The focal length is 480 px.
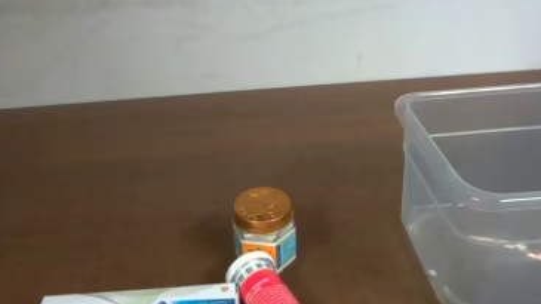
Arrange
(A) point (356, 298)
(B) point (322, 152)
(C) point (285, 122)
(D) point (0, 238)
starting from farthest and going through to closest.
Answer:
1. (C) point (285, 122)
2. (B) point (322, 152)
3. (D) point (0, 238)
4. (A) point (356, 298)

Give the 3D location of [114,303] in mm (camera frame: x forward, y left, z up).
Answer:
(281, 93, -90)

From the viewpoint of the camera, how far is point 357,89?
2.010 ft

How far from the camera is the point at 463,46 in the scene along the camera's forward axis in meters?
0.620

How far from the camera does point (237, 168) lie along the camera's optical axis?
1.519 feet

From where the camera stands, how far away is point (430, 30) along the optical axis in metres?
0.607

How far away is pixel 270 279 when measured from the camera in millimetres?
291

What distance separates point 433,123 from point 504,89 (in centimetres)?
5.4

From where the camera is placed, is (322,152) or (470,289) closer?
(470,289)

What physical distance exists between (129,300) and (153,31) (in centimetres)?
38.9

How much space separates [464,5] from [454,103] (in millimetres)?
306

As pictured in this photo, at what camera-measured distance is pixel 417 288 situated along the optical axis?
32.0 cm

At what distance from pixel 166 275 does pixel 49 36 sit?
15.19 inches

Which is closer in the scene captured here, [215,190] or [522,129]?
[522,129]

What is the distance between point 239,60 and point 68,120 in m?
0.222

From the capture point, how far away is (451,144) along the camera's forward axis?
1.179ft

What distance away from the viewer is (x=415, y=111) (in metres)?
0.344

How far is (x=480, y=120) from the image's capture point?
0.353m

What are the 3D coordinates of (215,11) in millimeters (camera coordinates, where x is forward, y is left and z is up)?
(580, 66, 168)

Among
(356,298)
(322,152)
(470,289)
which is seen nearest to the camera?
(470,289)

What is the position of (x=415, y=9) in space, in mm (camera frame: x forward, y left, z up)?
(593, -176, 172)

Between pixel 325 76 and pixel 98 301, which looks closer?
pixel 98 301

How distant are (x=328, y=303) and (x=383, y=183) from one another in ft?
0.496
